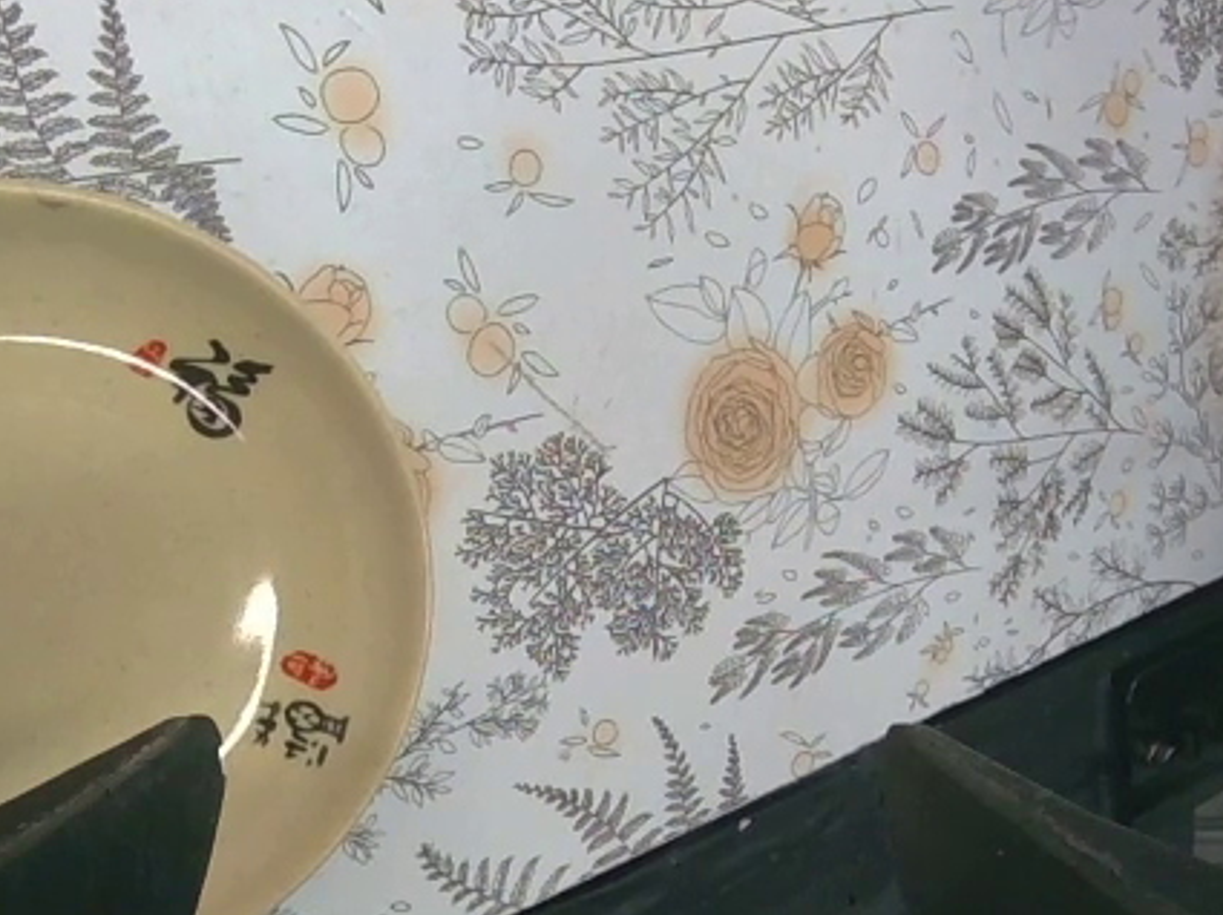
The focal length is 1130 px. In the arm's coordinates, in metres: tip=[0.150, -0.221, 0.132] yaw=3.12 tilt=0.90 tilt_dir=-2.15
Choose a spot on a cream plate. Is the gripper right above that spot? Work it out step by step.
Cream plate: pixel (27, 487)
Going straight down, the gripper lands at: (264, 631)
Gap right in the picture ≈ -0.046 m
Gap up in the picture ≈ 0.032 m
Picture right, in the arm's axes = (cos(yaw), sin(yaw)) = (cos(3.12), sin(3.12)) = (-1.000, 0.022)
Picture up, in the arm's axes = (-sin(yaw), cos(yaw)) = (-0.022, -1.000)
Move = gap right * picture right + gap up * picture up = -0.046 * (-1.000, 0.022) + 0.032 * (-0.022, -1.000) = (0.045, -0.033) m
Goal = tip + move = (0.150, -0.221) + (0.045, -0.033) = (0.195, -0.254) m
Length of the move = sqrt(0.045^2 + (-0.033)^2) = 0.056 m
Lined up (within 0.02 m)? 0.056 >= 0.02, so no
